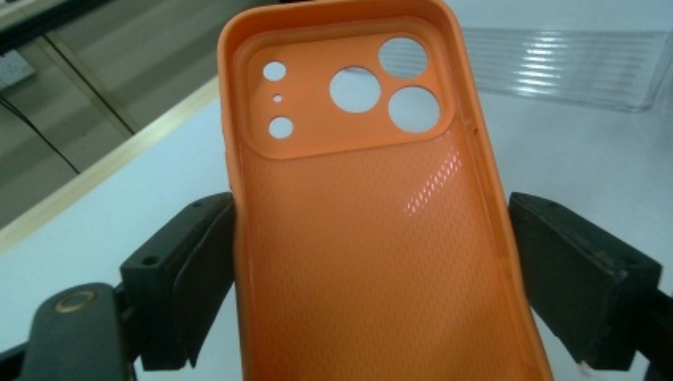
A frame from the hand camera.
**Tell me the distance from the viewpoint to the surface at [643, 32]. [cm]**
26 centimetres.

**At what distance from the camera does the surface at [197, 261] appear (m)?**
0.07 metres.

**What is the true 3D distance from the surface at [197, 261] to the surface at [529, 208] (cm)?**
7 centimetres.

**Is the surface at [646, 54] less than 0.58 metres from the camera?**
Yes.

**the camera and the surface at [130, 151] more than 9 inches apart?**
Yes.

